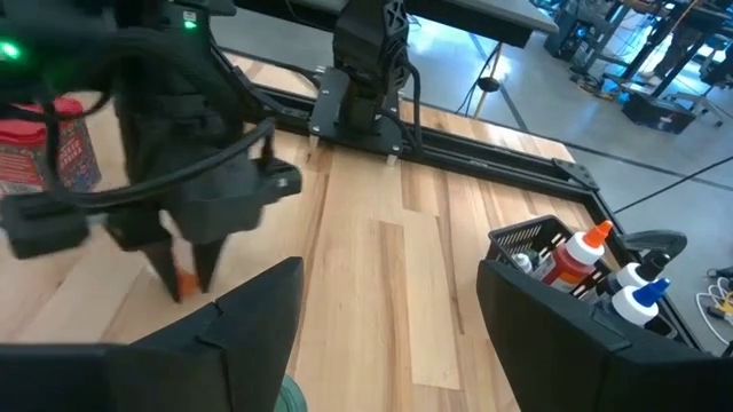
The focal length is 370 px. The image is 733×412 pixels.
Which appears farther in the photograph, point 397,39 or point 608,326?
point 397,39

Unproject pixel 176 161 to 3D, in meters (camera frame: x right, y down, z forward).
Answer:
(-0.108, -0.027, 0.214)

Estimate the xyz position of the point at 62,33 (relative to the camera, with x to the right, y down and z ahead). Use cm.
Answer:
(-12.8, -7.4, 15.7)

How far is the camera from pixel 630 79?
12.964ft

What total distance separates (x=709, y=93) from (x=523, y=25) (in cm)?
496.2

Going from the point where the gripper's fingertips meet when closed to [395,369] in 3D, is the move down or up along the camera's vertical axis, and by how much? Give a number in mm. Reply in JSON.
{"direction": "down", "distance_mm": 111}

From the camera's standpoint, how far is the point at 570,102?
140.11 inches

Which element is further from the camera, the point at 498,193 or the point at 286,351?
the point at 498,193

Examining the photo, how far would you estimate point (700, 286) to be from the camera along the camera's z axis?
1.944m

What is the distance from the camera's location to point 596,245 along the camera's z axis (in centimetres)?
31.3

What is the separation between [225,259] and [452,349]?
8.51 inches

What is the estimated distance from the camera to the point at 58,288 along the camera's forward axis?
275 millimetres

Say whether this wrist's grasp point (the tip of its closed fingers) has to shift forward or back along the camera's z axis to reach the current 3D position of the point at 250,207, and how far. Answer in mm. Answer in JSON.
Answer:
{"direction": "forward", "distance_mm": 105}

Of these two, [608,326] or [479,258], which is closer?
[608,326]

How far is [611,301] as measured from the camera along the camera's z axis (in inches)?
11.76

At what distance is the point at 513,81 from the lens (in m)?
3.557

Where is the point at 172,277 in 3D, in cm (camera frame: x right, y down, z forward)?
(-13.7, 5.0, 26.5)

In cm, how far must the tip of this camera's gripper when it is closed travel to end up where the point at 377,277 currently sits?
25.5

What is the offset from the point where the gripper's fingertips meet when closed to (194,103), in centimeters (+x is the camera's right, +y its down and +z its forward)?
(-11.0, -8.0, 10.8)

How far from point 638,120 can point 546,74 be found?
3.275 feet

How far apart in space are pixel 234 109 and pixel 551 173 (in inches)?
20.25

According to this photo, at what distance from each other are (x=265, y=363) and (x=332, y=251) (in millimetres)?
292

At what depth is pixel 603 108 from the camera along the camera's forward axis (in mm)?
3683

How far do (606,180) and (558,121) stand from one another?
2.508 feet

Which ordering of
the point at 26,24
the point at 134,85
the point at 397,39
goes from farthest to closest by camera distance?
the point at 397,39, the point at 134,85, the point at 26,24

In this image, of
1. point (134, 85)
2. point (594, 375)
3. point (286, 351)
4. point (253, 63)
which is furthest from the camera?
point (253, 63)

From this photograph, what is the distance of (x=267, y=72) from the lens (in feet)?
1.963
